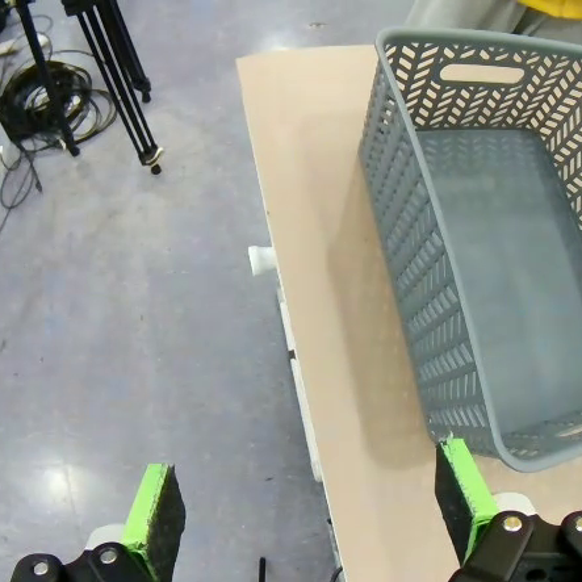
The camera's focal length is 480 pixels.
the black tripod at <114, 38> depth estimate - 43.0 inches
